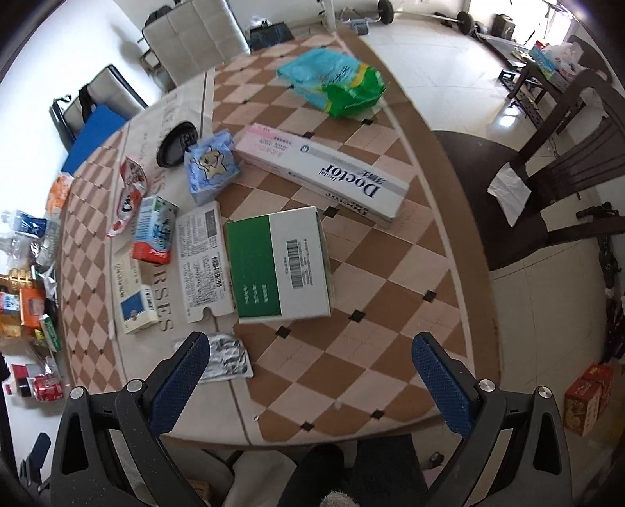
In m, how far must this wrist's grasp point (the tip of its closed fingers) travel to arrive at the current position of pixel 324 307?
0.046

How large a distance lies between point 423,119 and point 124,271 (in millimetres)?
502

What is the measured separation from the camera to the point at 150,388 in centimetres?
6.5

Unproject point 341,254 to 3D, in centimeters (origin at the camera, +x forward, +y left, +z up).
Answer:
(25.8, -3.4, 1.2)

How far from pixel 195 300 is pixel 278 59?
44.8 centimetres

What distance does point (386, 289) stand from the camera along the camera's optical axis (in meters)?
0.245

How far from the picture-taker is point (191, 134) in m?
0.316

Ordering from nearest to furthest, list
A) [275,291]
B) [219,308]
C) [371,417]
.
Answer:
1. [275,291]
2. [371,417]
3. [219,308]

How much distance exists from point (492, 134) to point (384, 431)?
161.6 centimetres

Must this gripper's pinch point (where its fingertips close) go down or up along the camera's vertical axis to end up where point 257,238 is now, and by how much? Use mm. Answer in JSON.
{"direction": "up", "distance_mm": 57}

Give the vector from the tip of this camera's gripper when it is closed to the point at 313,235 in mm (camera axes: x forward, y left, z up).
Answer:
(46, -1, 58)

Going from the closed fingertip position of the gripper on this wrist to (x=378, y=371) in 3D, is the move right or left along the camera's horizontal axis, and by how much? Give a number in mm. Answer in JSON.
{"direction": "right", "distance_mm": 72}

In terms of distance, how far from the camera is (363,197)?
0.227 m

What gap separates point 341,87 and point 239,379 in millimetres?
380

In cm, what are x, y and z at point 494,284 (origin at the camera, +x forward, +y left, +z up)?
(86.2, -84.1, -8.7)

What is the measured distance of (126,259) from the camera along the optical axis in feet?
0.995

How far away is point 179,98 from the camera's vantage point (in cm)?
36.2

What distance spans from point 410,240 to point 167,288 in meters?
0.316

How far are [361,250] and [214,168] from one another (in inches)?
8.22

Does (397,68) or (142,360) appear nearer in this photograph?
(142,360)

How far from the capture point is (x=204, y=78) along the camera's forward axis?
0.360 metres

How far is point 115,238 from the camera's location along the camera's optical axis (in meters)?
0.328

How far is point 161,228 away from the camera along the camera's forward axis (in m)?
0.280

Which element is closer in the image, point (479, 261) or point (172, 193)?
point (479, 261)

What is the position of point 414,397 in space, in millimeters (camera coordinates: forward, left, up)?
(221, -116, -147)

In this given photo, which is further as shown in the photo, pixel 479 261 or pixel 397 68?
pixel 397 68

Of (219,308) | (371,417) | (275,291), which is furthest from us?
(219,308)
